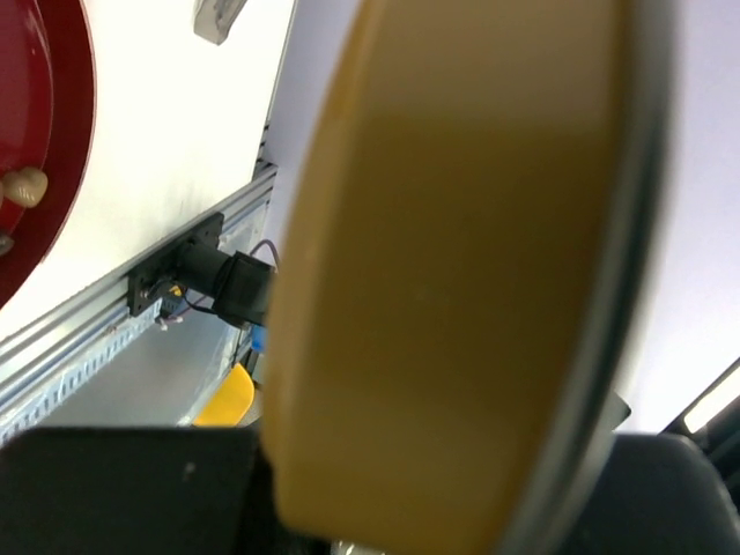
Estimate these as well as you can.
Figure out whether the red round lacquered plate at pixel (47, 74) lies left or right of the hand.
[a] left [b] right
[a] left
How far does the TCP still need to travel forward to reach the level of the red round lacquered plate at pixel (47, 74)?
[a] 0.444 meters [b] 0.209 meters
[b] 0.209 meters
